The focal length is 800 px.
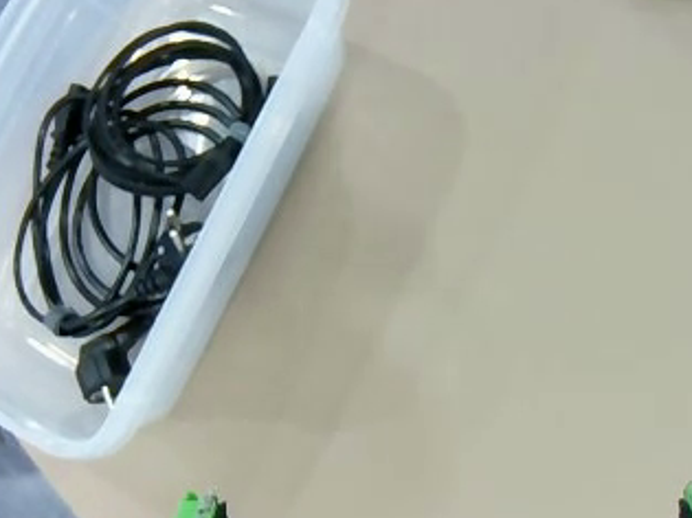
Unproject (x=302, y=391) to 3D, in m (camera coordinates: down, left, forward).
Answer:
(0.086, 0.030, 0.516)

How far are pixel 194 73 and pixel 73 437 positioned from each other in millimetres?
269

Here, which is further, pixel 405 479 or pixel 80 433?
pixel 405 479

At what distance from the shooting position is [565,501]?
471 mm

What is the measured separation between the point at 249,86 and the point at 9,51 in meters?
0.165

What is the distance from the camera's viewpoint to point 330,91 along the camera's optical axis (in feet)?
1.759

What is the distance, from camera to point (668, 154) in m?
0.491

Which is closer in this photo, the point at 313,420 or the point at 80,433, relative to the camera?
the point at 80,433

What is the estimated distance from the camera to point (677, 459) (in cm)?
46.0

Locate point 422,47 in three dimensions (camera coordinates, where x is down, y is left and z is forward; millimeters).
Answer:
(-147, -51, 537)

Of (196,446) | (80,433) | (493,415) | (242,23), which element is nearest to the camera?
(80,433)

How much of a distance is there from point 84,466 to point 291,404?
16.4cm

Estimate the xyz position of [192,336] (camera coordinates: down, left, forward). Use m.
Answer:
(0.047, 0.095, 0.483)

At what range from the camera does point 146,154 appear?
556 millimetres

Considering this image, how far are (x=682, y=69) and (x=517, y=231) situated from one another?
16.2 centimetres

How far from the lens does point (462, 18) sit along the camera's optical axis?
535 millimetres

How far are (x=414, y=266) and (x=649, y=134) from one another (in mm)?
179

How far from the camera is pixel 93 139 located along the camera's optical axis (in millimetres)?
502

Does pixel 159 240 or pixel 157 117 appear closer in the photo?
pixel 159 240

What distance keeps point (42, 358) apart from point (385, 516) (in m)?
0.266

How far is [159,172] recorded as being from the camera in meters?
0.498

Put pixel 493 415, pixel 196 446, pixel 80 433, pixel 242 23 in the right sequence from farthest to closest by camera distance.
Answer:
pixel 242 23
pixel 196 446
pixel 493 415
pixel 80 433

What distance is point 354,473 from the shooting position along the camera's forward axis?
0.501m
